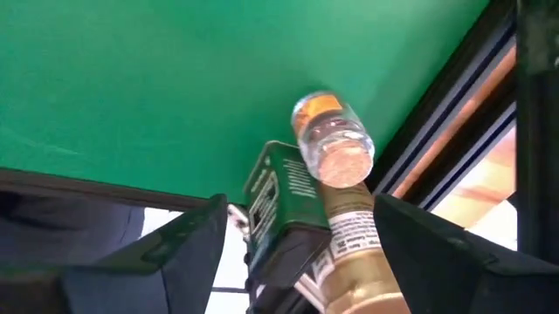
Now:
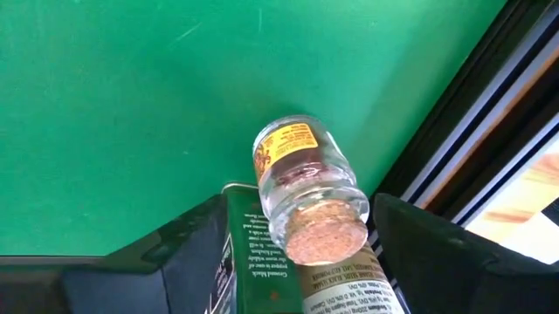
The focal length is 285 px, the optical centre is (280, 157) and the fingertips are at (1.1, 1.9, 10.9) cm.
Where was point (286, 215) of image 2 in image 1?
[321, 147]
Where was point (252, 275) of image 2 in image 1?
[291, 193]
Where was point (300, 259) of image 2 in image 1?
[326, 180]
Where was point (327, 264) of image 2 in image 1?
[343, 190]
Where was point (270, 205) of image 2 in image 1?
[309, 143]
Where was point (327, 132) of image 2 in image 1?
[346, 103]
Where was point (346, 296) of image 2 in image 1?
[354, 218]
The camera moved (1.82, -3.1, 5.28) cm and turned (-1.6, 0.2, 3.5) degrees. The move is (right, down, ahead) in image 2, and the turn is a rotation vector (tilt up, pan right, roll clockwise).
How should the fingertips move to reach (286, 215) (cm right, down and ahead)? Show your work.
Same point in image 1: (321, 147)
Lens distortion: small
With the camera's turn undone = (321, 147) rotated by (1.6, -0.2, -3.5) degrees = (319, 137)
Disparity in y = 137 - 215 = -78 px
Pixels from centre = 137 - 157 = -20 px
Depth = (focal length * move down - pixels from centre * move ahead) / disparity = (285 * (-3.1) - (-20) * 5.28) / (-78) = (-883.5 - (-105.6)) / (-78) = -777.9 / (-78) = 10.0 cm
Right of the camera = (x - centre x) * depth / focal length = (286 - 280) * 10.0 / 285 = 0.2 cm
Down from the camera = (y - centre y) * depth / focal length = (215 - 157) * 10.0 / 285 = 2.0 cm
Offset = (right, down, depth) - fingertips = (0.2, 2.0, 10.0) - (1.1, 1.9, 10.9) = (-0.9, 0.1, -0.9) cm
Between the fingers? yes
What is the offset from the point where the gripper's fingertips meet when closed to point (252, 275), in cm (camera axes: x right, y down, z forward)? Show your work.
Same point in image 1: (291, 193)
Lens distortion: small
With the camera's turn undone = (291, 193) rotated by (1.6, -0.2, -3.5) degrees = (292, 184)
Disparity in y = 184 - 275 = -91 px
Pixels from centre = 184 - 157 = 27 px
Depth = (focal length * move down - pixels from centre * move ahead) / disparity = (285 * (-3.1) - 27 * 5.28) / (-91) = (-883.5 - 142.56) / (-91) = -1026.06 / (-91) = 11.3 cm
Right of the camera = (x - centre x) * depth / focal length = (252 - 280) * 11.3 / 285 = -1.1 cm
Down from the camera = (y - centre y) * depth / focal length = (275 - 157) * 11.3 / 285 = 4.7 cm
Offset = (right, down, depth) - fingertips = (-1.1, 4.7, 11.3) - (1.1, 1.9, 10.9) = (-2.2, 2.8, 0.4) cm
Between the fingers? no
